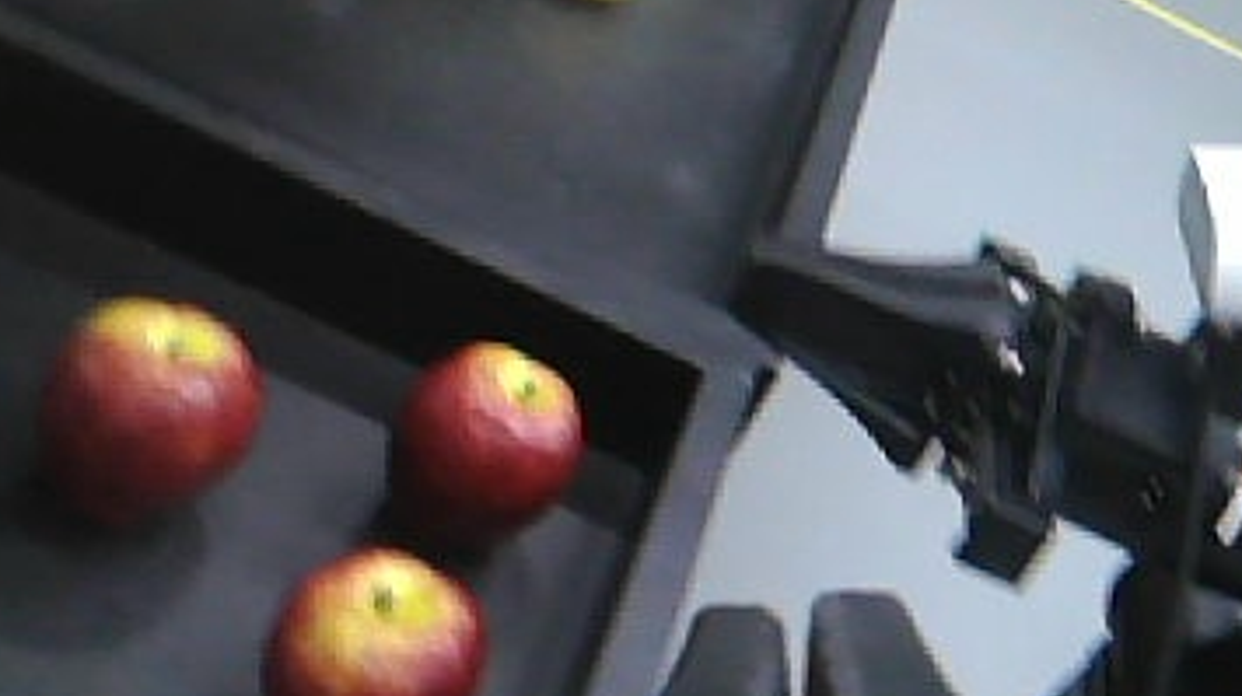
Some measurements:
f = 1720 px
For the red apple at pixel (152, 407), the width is 8 centimeters.
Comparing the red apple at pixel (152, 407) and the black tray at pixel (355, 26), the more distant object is the black tray.
